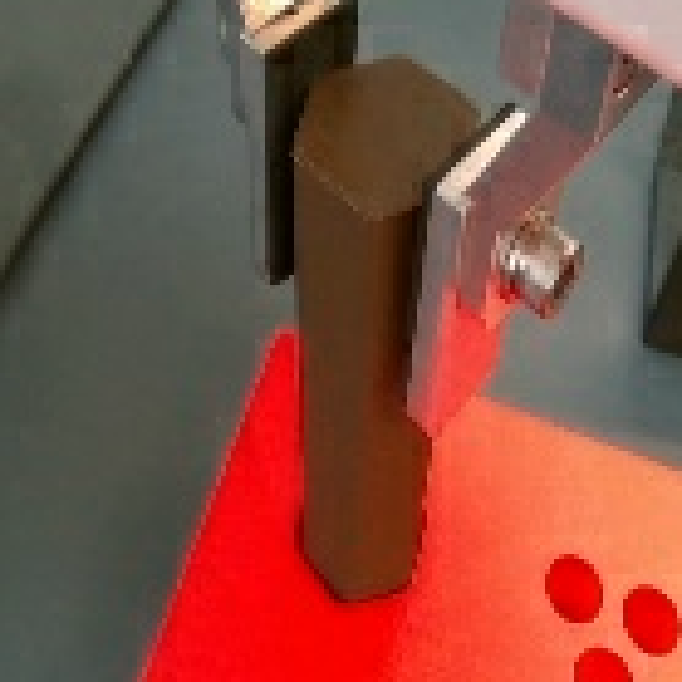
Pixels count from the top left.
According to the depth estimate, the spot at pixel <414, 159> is 12.8 cm from the camera.
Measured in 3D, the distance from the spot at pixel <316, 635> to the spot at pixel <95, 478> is 11.3 cm.
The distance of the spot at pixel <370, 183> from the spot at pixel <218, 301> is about 19.1 cm.
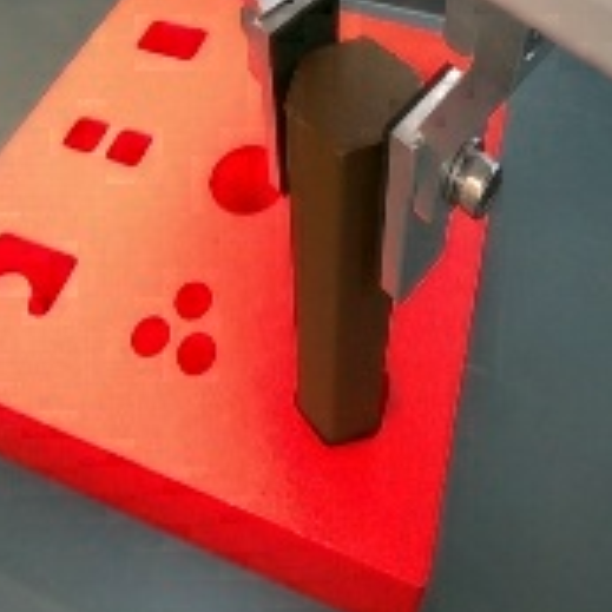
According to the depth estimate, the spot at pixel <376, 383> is 18.3 cm from the camera.
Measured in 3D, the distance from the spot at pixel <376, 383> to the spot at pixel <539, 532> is 9.9 cm.
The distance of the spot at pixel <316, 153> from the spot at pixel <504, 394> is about 16.7 cm.
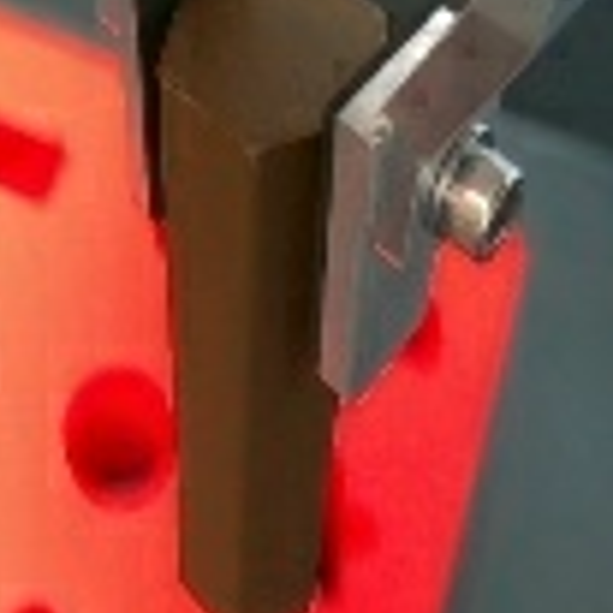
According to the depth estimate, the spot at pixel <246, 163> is 11.8 cm from the camera.
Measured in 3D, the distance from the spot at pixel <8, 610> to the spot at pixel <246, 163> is 18.2 cm.
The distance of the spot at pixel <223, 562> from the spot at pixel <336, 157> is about 8.3 cm.
